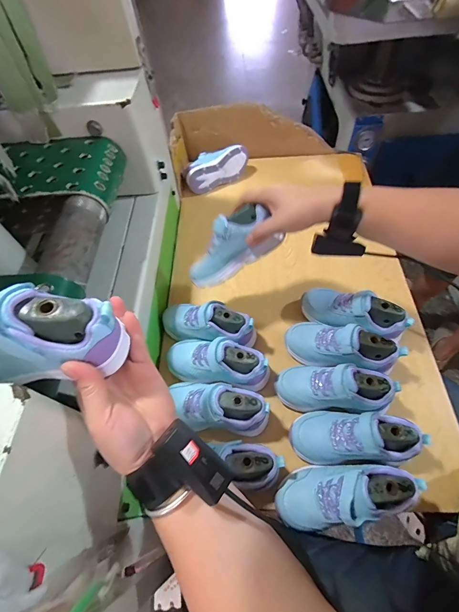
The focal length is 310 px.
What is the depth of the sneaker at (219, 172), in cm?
77.8
